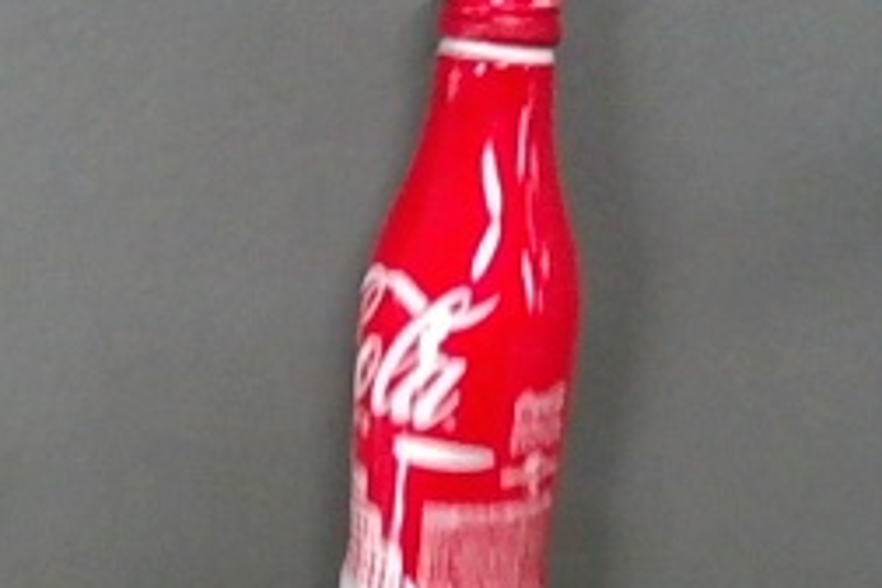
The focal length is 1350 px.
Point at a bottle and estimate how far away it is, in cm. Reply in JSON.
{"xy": [460, 397], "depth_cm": 29.3}
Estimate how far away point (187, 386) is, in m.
0.351
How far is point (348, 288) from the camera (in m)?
0.346
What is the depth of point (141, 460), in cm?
35.5
